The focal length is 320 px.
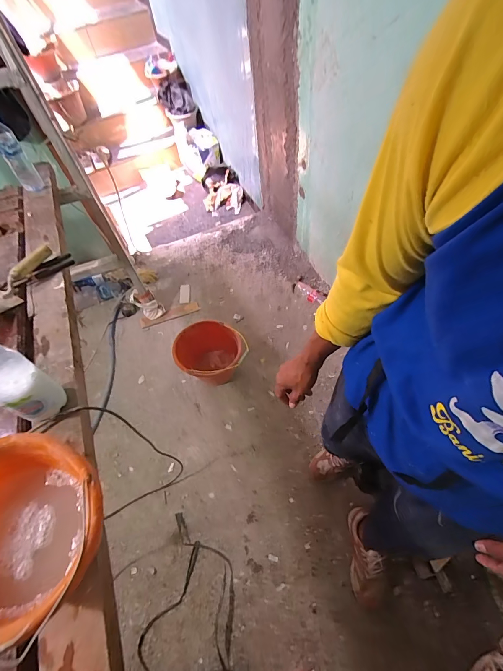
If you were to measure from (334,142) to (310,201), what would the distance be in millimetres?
327

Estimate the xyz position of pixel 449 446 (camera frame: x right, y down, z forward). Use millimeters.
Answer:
(196, 110, 301)

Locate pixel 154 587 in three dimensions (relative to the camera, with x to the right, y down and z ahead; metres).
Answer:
(-0.328, 0.860, 1.056)

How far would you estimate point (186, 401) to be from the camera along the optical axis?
1.455 metres

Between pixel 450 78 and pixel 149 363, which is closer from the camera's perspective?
pixel 450 78

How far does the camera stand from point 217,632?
98.1 cm

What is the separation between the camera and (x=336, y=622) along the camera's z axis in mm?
970

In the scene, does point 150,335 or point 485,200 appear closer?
point 485,200

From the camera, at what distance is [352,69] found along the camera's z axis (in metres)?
1.022

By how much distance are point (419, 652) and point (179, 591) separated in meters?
0.780

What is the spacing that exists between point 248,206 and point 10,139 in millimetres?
1563

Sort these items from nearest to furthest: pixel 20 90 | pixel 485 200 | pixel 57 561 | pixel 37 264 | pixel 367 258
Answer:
1. pixel 485 200
2. pixel 367 258
3. pixel 57 561
4. pixel 37 264
5. pixel 20 90

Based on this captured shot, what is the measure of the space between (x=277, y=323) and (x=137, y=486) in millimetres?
960

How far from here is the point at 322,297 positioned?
1693 millimetres

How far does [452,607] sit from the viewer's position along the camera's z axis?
96.6 centimetres

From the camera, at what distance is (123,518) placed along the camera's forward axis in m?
1.184

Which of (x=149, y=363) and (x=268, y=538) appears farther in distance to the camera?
(x=149, y=363)

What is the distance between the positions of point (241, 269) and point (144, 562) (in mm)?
1454

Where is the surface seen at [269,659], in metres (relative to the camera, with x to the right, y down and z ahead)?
(0.058, 1.001, 0.927)

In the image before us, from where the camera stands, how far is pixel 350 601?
0.991m

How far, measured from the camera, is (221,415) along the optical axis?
4.570 feet

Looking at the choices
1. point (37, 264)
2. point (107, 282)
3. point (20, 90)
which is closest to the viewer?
point (37, 264)

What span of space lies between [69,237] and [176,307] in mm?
751
